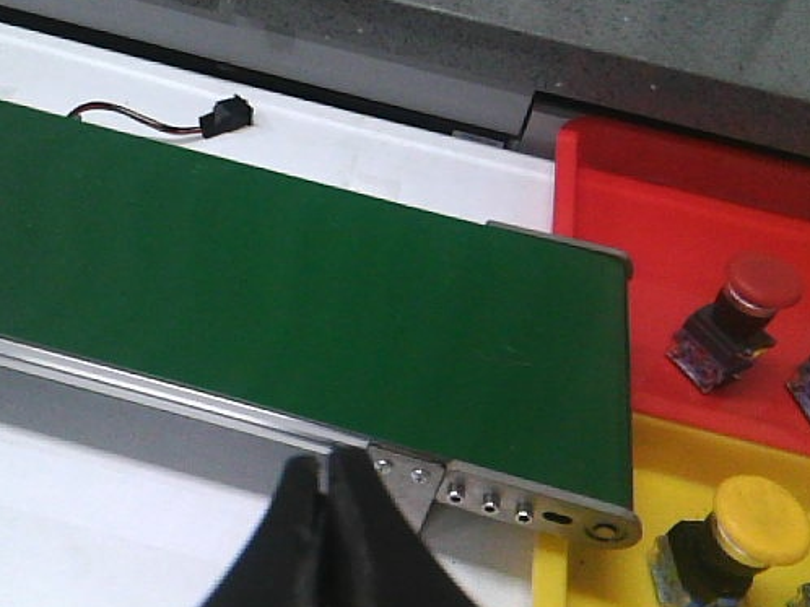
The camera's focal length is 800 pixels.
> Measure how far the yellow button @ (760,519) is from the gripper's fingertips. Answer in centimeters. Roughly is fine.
About 27 centimeters
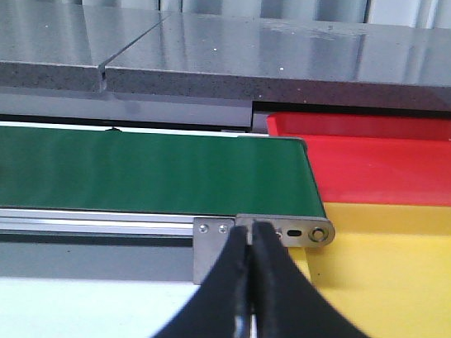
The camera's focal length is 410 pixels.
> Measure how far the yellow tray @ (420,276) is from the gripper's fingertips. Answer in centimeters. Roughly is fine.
About 31 centimeters
